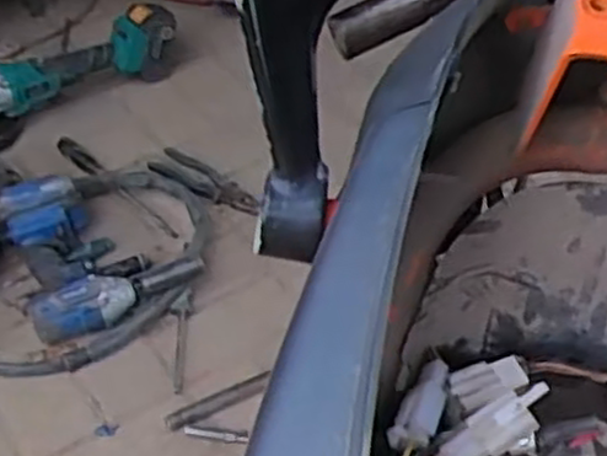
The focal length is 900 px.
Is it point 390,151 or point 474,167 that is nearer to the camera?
point 390,151

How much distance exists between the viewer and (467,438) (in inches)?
11.08

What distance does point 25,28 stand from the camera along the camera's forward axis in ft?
5.307

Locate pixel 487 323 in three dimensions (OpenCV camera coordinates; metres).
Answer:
(0.071, 0.037, 0.345)

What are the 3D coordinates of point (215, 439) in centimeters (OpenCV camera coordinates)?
(-10.0, 24.1, 102.4)

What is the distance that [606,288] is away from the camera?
1.122ft

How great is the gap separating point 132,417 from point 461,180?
31.06 inches

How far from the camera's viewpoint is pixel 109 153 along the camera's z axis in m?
1.357

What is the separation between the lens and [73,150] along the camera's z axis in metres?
1.328

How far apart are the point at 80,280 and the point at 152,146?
1.104 feet

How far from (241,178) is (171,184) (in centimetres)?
10.6

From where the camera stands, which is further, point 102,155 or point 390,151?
point 102,155

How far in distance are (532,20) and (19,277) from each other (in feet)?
3.176

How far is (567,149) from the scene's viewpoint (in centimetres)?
35.2

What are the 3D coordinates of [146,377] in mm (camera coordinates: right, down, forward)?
(-188, 180, 1084)

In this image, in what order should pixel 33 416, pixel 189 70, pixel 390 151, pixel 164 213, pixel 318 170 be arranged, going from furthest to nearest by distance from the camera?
1. pixel 189 70
2. pixel 164 213
3. pixel 33 416
4. pixel 318 170
5. pixel 390 151

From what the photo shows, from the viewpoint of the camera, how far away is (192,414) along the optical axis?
1046 millimetres

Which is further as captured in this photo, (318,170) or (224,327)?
(224,327)

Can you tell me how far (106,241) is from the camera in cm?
124.1

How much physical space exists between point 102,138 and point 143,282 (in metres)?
0.331

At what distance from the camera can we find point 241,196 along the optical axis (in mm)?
1330

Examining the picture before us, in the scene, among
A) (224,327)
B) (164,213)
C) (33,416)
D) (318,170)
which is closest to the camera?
(318,170)

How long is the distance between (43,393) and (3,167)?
404 mm
